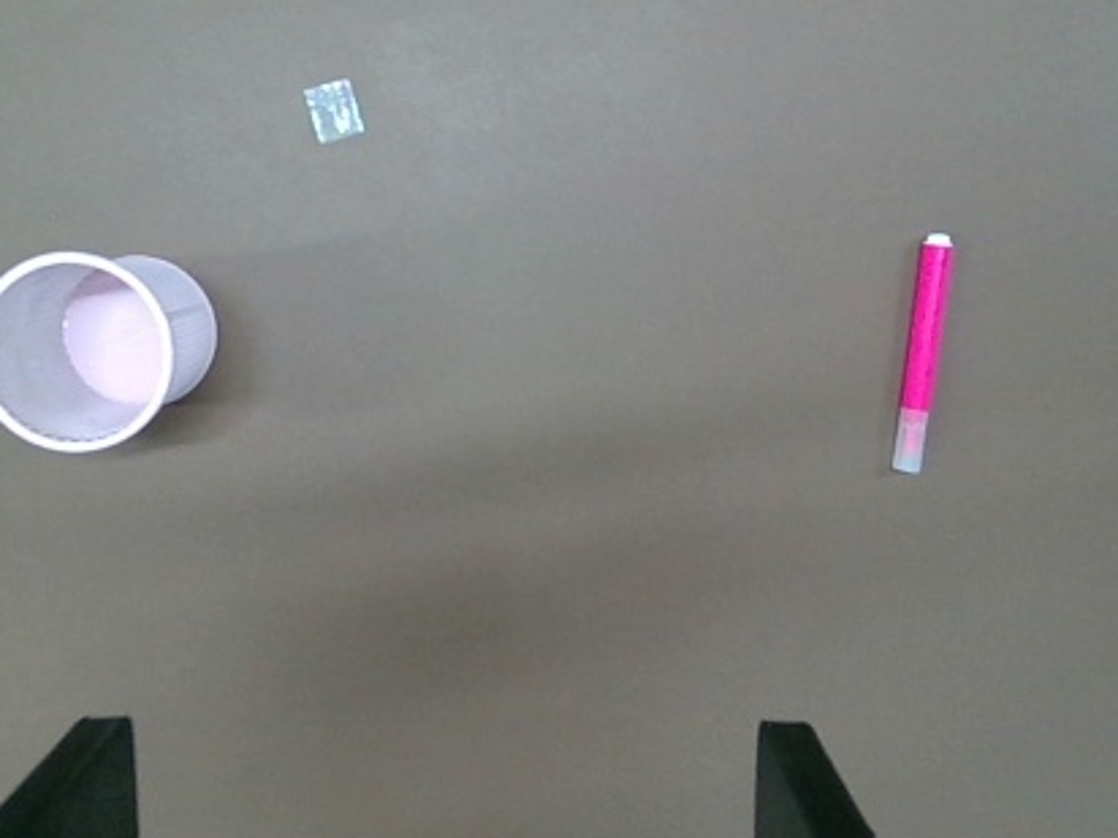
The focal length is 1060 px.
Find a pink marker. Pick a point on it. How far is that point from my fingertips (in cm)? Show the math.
Where the fingertips would meet: at (449, 745), depth ≈ 16.4 cm
Pink marker: at (921, 356), depth ≈ 57.4 cm
Forward = object depth − fingertip depth = 57.4 − 16.4 = 41.0 cm
Right of the fingertips ≈ 23.2 cm
Down from the fingertips ≈ -5.8 cm
Distance = √(forward² + right² + down²) = √(41.0² + 23.2² + (-5.8)²) = 47.5 cm
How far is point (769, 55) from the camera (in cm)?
56.0
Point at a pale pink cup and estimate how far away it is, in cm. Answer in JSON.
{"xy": [88, 351], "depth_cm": 55.1}
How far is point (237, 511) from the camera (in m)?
0.57
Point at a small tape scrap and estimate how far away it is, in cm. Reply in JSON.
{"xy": [335, 115], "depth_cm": 55.2}
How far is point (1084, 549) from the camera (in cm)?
60.3
